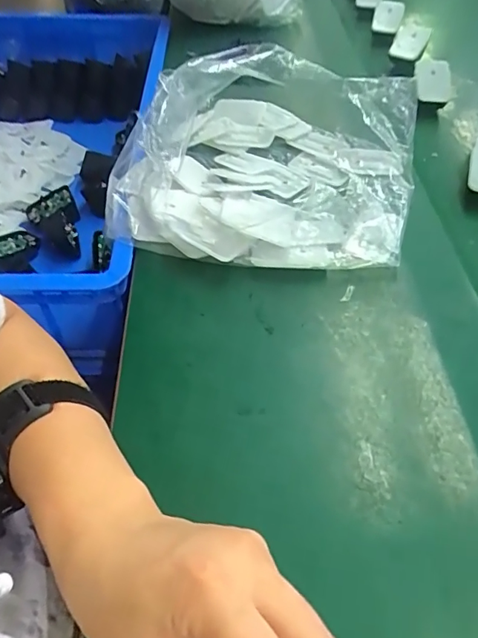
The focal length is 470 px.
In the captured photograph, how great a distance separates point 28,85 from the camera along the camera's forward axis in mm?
732

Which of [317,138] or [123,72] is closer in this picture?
[317,138]

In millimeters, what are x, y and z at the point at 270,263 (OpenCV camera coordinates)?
(27, -48, 408)

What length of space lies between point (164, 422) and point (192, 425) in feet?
0.070

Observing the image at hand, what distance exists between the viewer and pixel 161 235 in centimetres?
42.8

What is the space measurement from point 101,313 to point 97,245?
0.177 m

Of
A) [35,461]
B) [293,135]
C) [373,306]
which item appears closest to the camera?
[35,461]

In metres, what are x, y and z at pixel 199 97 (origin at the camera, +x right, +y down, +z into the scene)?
(-0.040, -0.225, 0.476)

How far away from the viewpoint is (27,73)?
726 mm

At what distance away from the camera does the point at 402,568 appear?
0.887ft

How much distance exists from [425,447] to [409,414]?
24 millimetres

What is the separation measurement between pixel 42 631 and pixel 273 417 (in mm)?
188

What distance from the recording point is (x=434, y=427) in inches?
12.56

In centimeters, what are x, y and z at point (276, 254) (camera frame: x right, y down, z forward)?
(3.2, -5.6, 40.7)

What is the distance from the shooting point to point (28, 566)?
295 millimetres

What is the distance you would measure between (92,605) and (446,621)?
19.0 centimetres

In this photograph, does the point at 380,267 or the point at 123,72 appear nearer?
the point at 380,267

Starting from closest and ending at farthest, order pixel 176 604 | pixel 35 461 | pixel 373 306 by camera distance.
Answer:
1. pixel 176 604
2. pixel 35 461
3. pixel 373 306

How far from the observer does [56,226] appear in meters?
0.612

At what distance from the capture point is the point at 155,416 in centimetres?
35.1

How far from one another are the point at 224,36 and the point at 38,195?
0.342 meters

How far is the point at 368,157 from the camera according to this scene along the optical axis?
486 mm

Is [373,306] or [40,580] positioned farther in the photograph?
[373,306]
